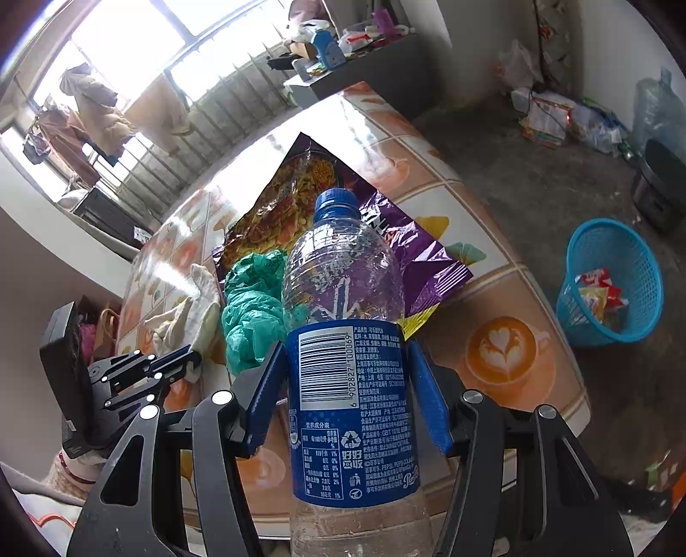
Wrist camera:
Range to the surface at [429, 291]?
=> Approx. 14.1 centimetres
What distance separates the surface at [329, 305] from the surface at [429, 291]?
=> Approx. 6.3 centimetres
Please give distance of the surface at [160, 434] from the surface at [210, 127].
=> Approx. 244.4 centimetres
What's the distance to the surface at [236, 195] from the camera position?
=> Approx. 35.5 centimetres
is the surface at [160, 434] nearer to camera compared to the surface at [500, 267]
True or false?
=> True
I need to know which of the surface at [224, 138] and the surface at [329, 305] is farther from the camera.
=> The surface at [224, 138]
